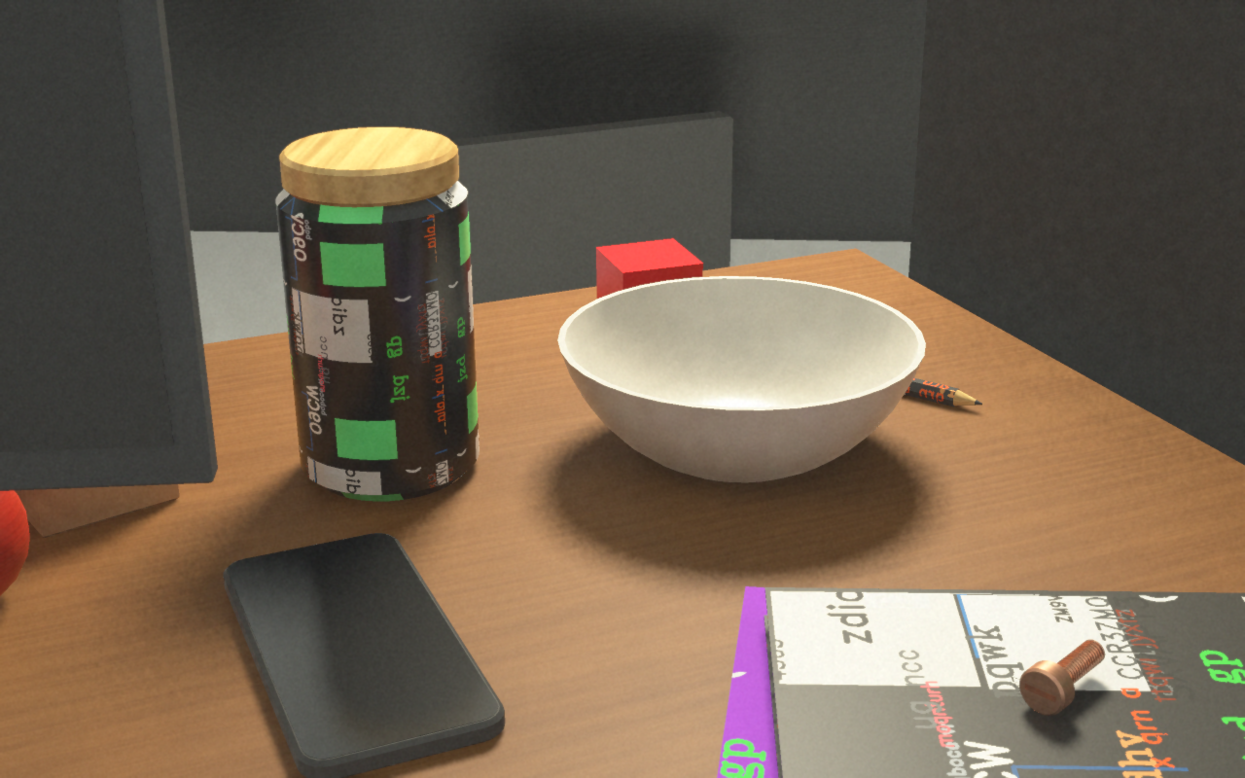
(1) How far off is the bowl seen at (740, 366) from the phone seen at (359, 656)? Measure in cm. Digits only.
Solution: 28.1
(2) Tell me the distance between the point at (894, 250) and the point at (1203, 555). Measure in cm. Digits only.
Solution: 283.5
(3) Which one is closer to the lens, the phone seen at (359, 656) or the jar seen at (379, 310), in this image?
Solution: phone
(4) If I'm looking through this camera, how far away is the bolt seen at (1059, 679)? Measure in cm. Digits only.
Solution: 47.0
(5) The jar seen at (379, 310) is how far from the bolt seen at (1059, 679)? Measure in cm. Digits only.
Solution: 30.3
(6) Does the bowl seen at (740, 366) lie farther from the camera than the point at (1203, 555)?
Solution: Yes
(7) Ranking the point at (778, 617) and the point at (387, 119) by distance from the camera, which comes out farther?
Solution: point at (387, 119)
